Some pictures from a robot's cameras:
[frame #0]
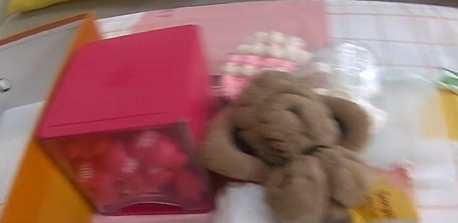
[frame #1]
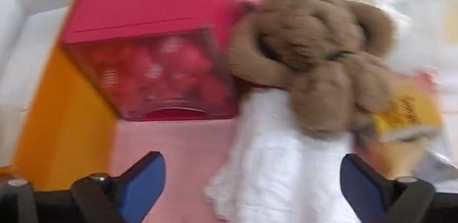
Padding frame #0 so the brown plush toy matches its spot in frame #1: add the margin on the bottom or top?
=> bottom
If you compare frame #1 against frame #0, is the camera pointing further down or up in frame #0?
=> up
